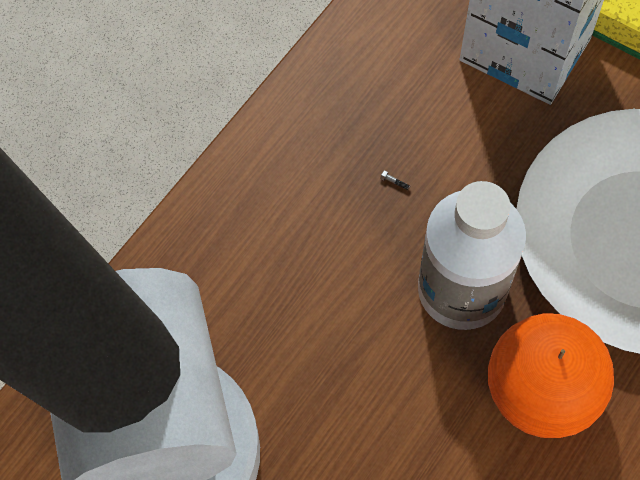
how far away is the bottle at pixel (470,256) from the camera in this shot -> It's 67.9 centimeters away.
please estimate depth for the surface at (96,353) -> Somewhere near 48.1 centimeters.
Who's farther from the camera here, the surface at (563,187) or the surface at (523,387)? -> The surface at (563,187) is the more distant one.
Work out how far the surface at (9,72) is from the camera's viewpoint. -> I'd estimate 165.2 centimeters.
